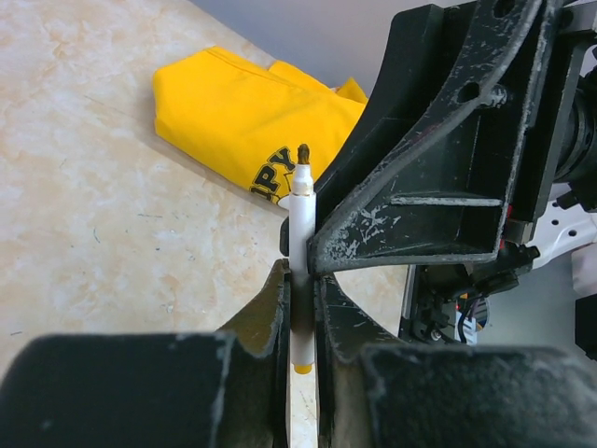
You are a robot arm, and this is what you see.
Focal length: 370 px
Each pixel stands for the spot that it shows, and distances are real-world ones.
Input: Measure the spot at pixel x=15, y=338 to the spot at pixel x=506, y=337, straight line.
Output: Around 608 millimeters.
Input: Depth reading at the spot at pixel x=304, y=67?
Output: Close to 646 millimeters.
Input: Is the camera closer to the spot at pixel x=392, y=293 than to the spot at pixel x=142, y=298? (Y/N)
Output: N
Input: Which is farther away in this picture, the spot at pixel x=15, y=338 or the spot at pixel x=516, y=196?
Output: The spot at pixel x=15, y=338.
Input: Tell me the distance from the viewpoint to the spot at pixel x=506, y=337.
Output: 552 millimeters.
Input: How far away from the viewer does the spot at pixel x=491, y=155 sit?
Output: That's 138 millimeters.
